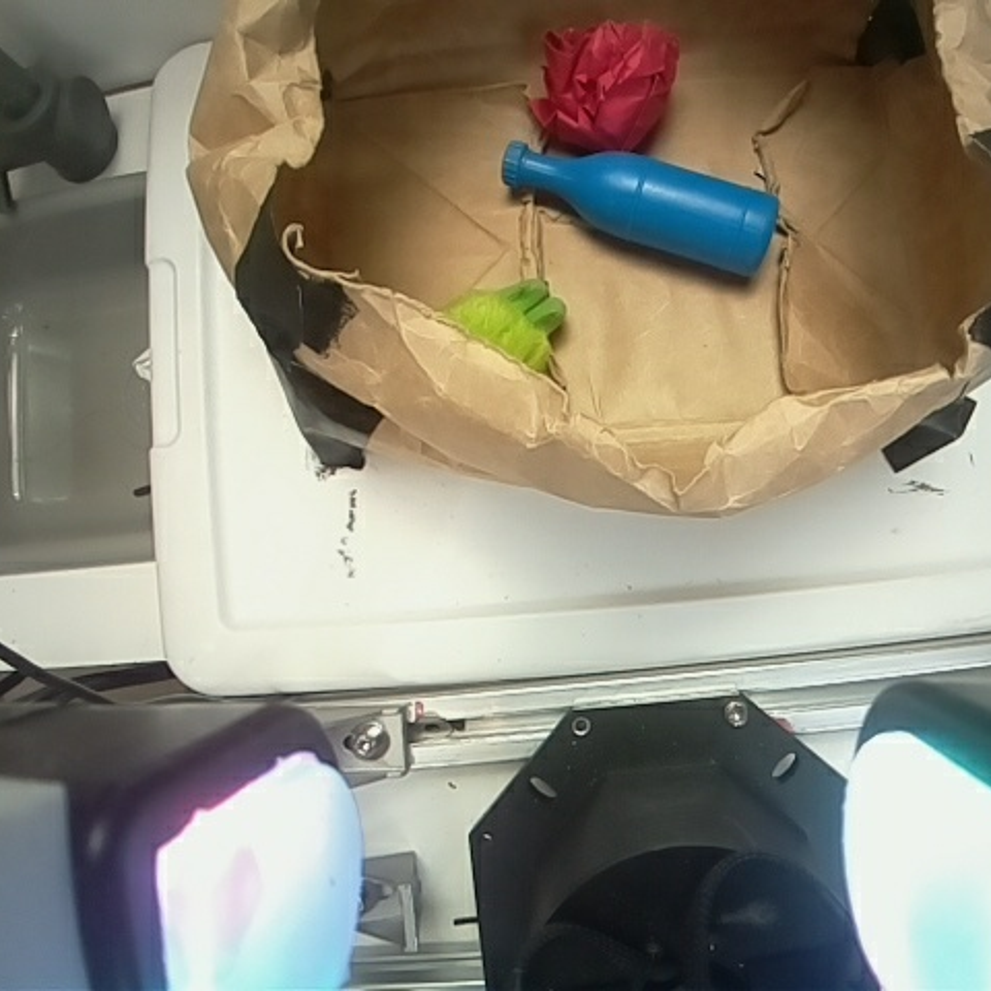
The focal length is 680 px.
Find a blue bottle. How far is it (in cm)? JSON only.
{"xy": [657, 205], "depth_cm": 26.3}
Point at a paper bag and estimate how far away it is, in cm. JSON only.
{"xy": [707, 393], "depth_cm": 28.2}
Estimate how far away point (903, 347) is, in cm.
27.9
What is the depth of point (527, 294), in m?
0.26
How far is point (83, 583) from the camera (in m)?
0.31
